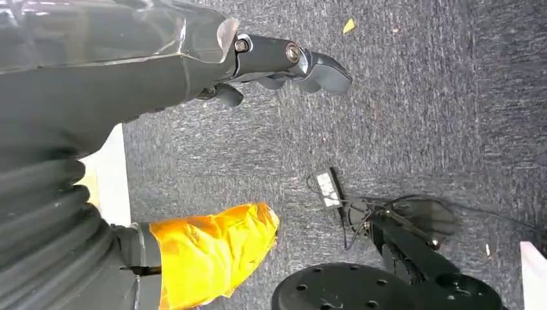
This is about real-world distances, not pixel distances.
The distance from the spot at pixel (299, 201) to the spot at pixel (522, 172) is 20 in.
In camera coordinates, the spot at pixel (376, 80) has a depth of 27 in.
distance from the spot at pixel (193, 152) to the spot at pixel (376, 80) is roughly 26 in
The spot at pixel (486, 264) sits 23 in from the camera.
The photo places the spot at pixel (500, 26) at a depth of 22 in.
Going straight from the spot at pixel (273, 19) to the spot at pixel (486, 264) covers 32 in.
